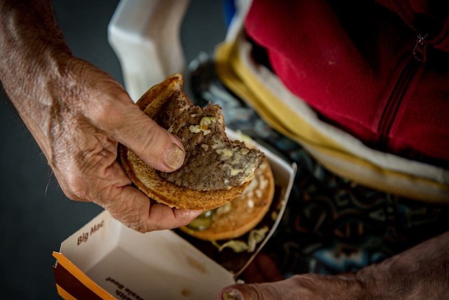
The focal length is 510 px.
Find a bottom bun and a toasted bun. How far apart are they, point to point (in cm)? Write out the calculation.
Bottom bun: pixel (236, 210), depth ≈ 40.7 cm
Toasted bun: pixel (192, 154), depth ≈ 32.8 cm
Offset in the image plane ≈ 5.4 cm
Depth offset = 40.7 - 32.8 = 7.9 cm
Distance = √(offset in the image plane² + depth offset²) = √(5.4² + 7.9²) = 9.6 cm
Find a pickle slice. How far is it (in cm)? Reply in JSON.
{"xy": [201, 220], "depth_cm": 39.4}
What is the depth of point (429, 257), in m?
0.368
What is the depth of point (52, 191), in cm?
31.8
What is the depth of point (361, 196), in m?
0.420
